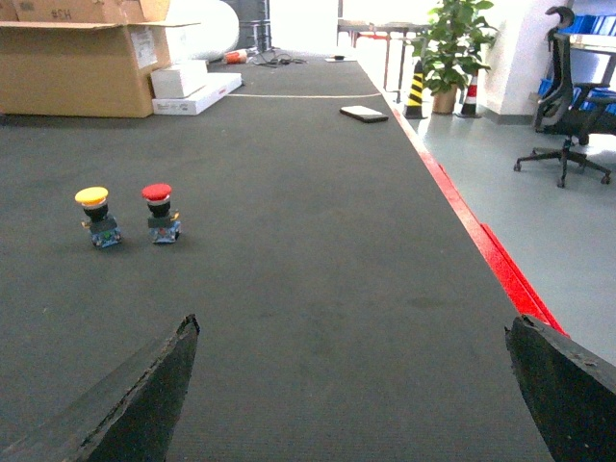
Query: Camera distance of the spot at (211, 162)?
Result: ~0.837 m
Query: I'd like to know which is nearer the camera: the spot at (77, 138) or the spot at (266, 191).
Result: the spot at (266, 191)
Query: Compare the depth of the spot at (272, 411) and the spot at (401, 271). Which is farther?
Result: the spot at (401, 271)
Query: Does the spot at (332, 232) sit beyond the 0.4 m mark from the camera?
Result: yes
